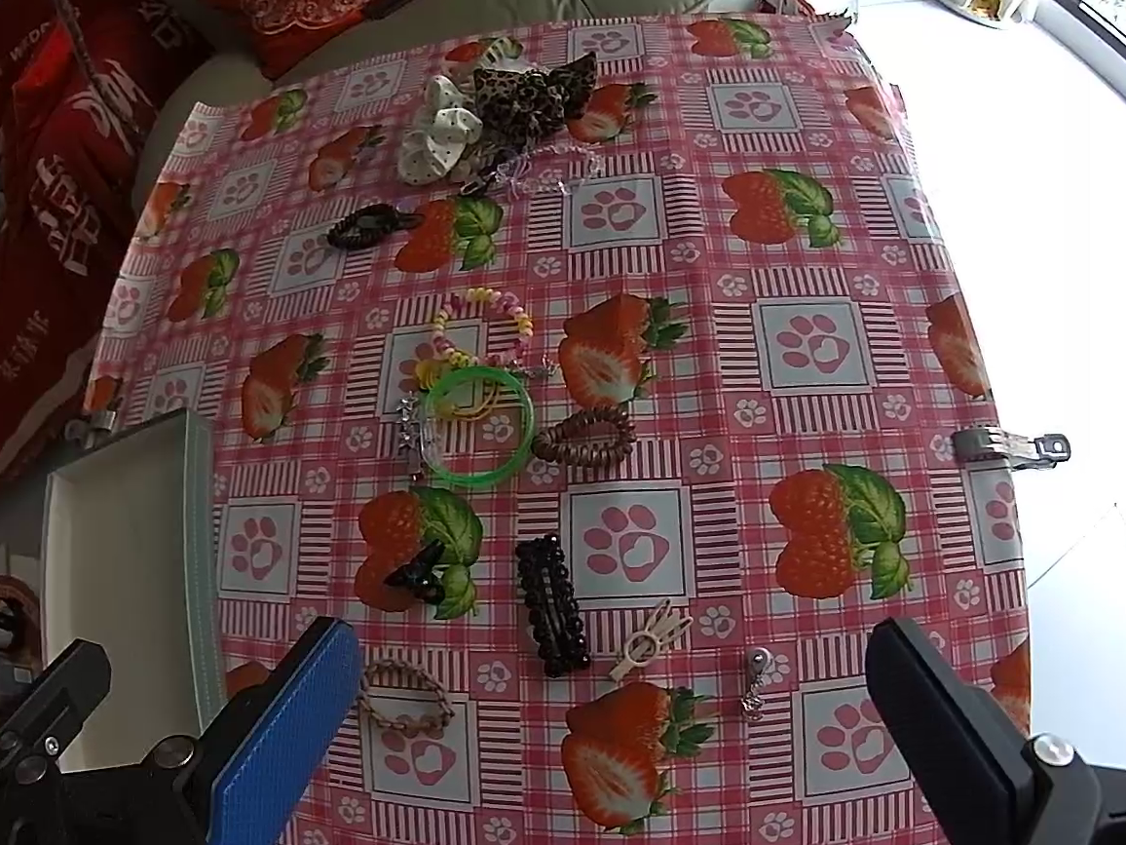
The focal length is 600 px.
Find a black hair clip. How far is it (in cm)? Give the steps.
Location: (542, 563)
Edge pixels: (533, 539), (569, 672)
Apparent size = √((569 − 533)² + (672 − 539)²) = 138 px
Real size ≈ 7.9 cm
Depth = focal length × real size ÷ apparent size = 600 × 7.9 ÷ 138 = 34.3 cm
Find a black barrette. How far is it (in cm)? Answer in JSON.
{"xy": [369, 225], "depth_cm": 43.8}
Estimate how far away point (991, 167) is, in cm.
115.4
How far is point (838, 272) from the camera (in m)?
0.392
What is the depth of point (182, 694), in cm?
32.8
